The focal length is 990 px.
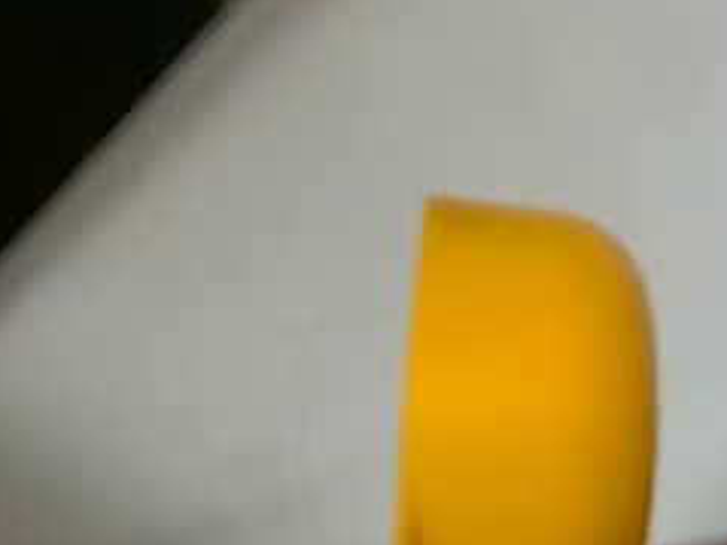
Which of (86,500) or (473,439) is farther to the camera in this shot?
(86,500)

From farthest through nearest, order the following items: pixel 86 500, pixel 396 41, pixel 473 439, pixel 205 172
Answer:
pixel 86 500 → pixel 205 172 → pixel 396 41 → pixel 473 439

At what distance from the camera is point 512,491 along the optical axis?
0.303 feet

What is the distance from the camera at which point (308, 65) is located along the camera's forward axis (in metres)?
0.47

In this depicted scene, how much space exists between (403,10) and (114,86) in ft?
2.83

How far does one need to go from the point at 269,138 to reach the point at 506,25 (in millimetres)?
145

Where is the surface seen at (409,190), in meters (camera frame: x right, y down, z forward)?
(0.023, -0.039, 0.488)

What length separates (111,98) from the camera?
122.4 cm

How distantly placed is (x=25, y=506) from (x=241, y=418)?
1.156ft

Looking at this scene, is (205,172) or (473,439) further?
(205,172)

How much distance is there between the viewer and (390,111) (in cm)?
46.5

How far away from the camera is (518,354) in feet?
0.31

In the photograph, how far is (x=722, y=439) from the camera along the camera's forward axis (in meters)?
0.49

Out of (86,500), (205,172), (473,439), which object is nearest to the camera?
(473,439)

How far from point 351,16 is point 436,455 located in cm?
37.5

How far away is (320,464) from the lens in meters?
0.66

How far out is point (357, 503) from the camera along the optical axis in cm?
67.4

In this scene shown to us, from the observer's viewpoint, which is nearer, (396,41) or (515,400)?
(515,400)

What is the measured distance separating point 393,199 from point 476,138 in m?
0.06

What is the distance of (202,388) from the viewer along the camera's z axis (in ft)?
2.19

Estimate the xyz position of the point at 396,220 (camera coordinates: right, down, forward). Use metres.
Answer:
(0.018, -0.025, 0.502)

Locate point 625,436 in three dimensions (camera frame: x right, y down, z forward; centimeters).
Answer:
(2.6, 1.6, 9.6)
